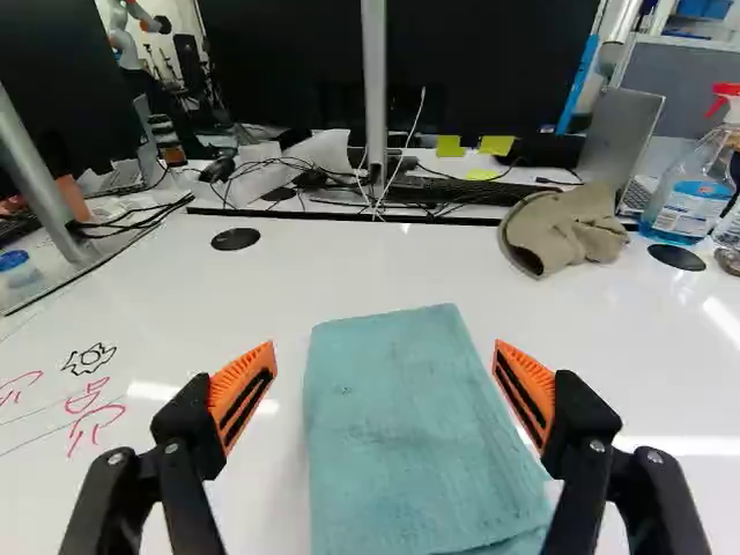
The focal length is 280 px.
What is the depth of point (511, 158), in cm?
87.1
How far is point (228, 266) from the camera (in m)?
0.469
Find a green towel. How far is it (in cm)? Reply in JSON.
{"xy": [422, 471], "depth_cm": 22.0}
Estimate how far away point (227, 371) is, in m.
0.142
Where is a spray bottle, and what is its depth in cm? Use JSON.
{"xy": [674, 213], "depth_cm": 48.6}
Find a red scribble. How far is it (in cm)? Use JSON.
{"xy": [75, 433], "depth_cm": 25.3}
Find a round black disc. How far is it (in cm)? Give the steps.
Pixel: (239, 237)
Endpoints: (213, 239), (259, 239)
Size in the image = 259 − 213 = 46 px
Real size ≈ 9.0 cm
Depth = focal length × real size ÷ size in the image = 280 × 9.0 ÷ 46 = 54.8 cm
